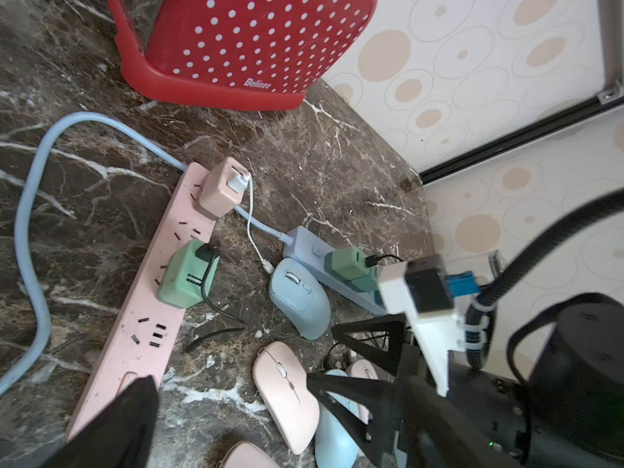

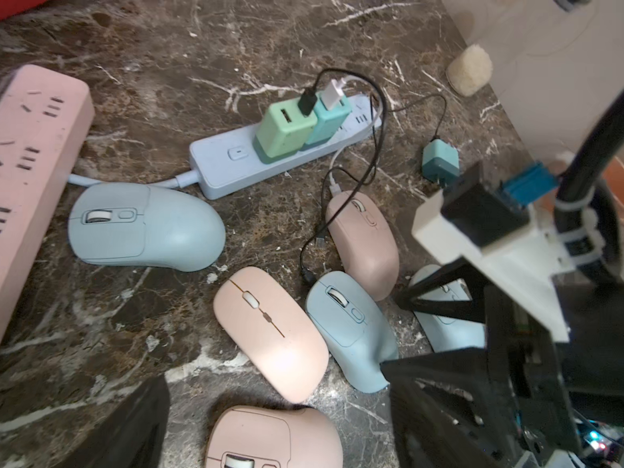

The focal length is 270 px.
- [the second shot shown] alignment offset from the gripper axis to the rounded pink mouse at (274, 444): 0.1 cm to the left, 11.0 cm down
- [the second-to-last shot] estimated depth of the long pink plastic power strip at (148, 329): 20.5 cm
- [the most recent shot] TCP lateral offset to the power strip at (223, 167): 4.5 cm to the left
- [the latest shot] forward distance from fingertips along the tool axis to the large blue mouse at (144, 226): 10.9 cm
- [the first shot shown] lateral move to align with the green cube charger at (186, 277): 6.2 cm to the left
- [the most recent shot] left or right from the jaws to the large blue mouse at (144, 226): left
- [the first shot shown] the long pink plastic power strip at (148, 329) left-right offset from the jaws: 9.7 cm to the left
